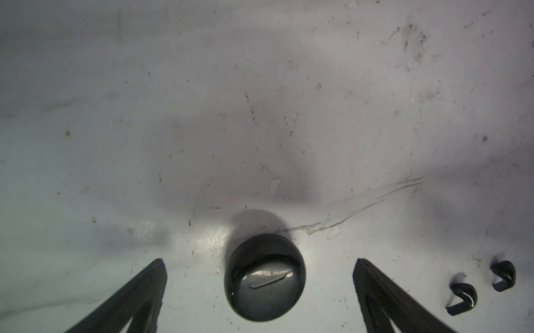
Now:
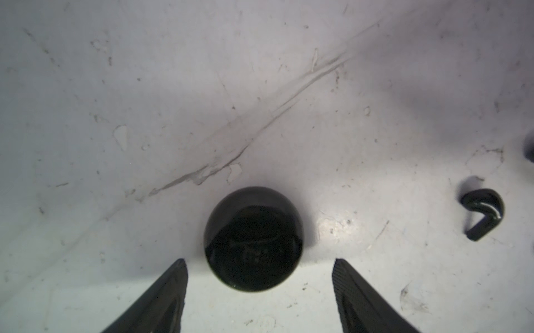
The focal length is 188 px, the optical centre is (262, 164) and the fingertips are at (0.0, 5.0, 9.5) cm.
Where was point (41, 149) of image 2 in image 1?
[214, 177]
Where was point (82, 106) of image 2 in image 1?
[257, 157]
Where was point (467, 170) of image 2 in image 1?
[460, 268]
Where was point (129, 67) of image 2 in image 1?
[301, 141]
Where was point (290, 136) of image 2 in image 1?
[376, 218]
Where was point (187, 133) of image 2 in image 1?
[317, 197]
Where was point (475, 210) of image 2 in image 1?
[457, 295]
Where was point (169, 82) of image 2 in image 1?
[321, 160]
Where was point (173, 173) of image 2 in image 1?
[296, 221]
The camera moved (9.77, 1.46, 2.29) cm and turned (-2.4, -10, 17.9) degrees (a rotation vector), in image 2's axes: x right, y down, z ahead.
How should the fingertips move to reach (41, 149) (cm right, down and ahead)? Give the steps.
In image 1: (214, 177)
Lens distortion: small
Without the rotation = (214, 177) rotated by (2.4, 10, -17.9) degrees = (252, 178)
Parallax in x = 252 - 41 = 211 px
Pixels from centre = 252 - 262 = -10 px
Depth = (focal length * move right - pixels from centre * move ahead) / parallax = (188 * 9.77 - (-10) * 2.29) / 211 = (1836.76 - (-22.9)) / 211 = 1859.66 / 211 = 8.8 cm
Right of the camera = (x - centre x) * depth / focal length = (41 - 262) * 8.8 / 188 = -10.3 cm
Down from the camera = (y - centre y) * depth / focal length = (149 - 164) * 8.8 / 188 = -0.7 cm
From the fingertips = (right, down, depth) - fingertips = (-10.3, -0.7, 8.8) - (0.0, 5.0, 9.5) = (-10.3, -5.7, -0.7) cm
Between the fingers? no
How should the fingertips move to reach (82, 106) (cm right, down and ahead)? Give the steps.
In image 1: (257, 157)
Lens distortion: small
Without the rotation = (257, 157) rotated by (2.4, 10, -17.9) degrees = (286, 146)
Parallax in x = 286 - 82 = 204 px
Pixels from centre = 286 - 262 = 24 px
Depth = (focal length * move right - pixels from centre * move ahead) / parallax = (188 * 9.77 - 24 * 2.29) / 204 = (1836.76 - 54.96) / 204 = 1781.8 / 204 = 8.7 cm
Right of the camera ~ -8.4 cm
Down from the camera ~ -2.5 cm
From the fingertips = (right, down, depth) - fingertips = (-8.4, -2.5, 8.7) - (0.0, 5.0, 9.5) = (-8.4, -7.5, -0.8) cm
Between the fingers? no
